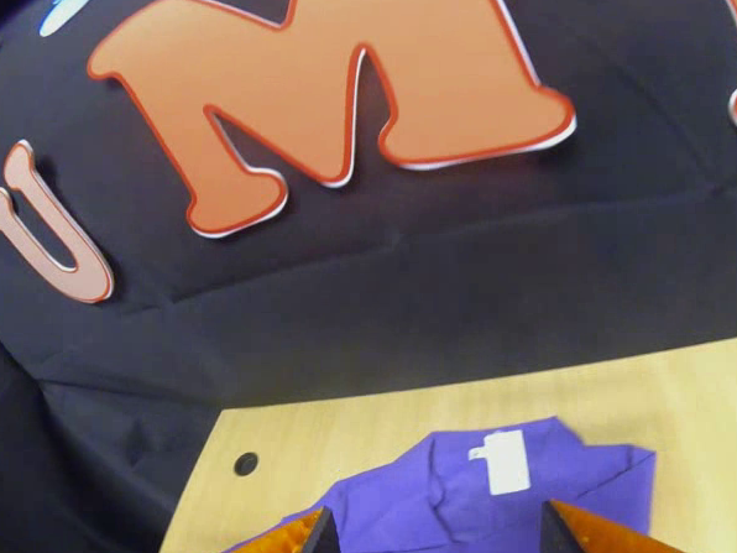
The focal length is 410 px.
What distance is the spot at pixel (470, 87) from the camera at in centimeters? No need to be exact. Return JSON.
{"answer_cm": 27}
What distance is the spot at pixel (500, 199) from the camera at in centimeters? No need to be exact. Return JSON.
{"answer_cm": 34}
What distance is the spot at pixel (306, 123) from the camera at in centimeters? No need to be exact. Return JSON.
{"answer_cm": 31}
